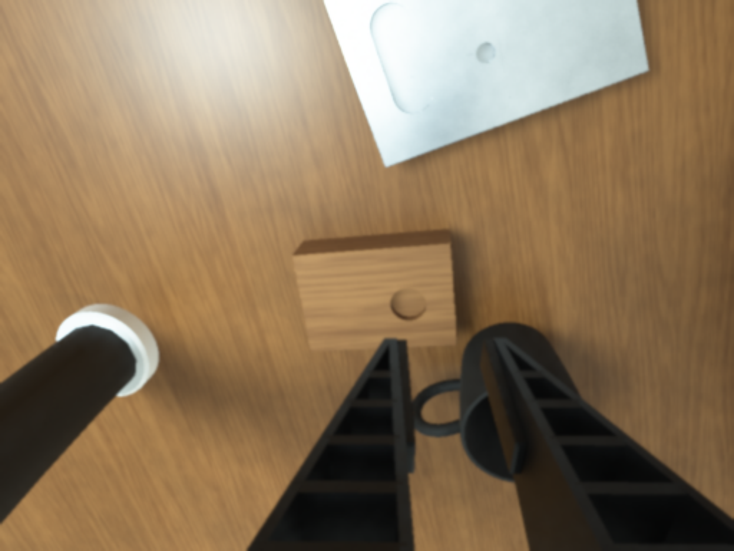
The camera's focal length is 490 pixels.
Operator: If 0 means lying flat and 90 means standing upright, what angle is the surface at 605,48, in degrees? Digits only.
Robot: 0
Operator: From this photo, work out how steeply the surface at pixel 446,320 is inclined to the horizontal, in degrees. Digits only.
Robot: 0
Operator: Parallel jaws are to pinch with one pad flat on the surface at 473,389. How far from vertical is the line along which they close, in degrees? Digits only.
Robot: 89
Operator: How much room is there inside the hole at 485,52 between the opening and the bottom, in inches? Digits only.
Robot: 0.4
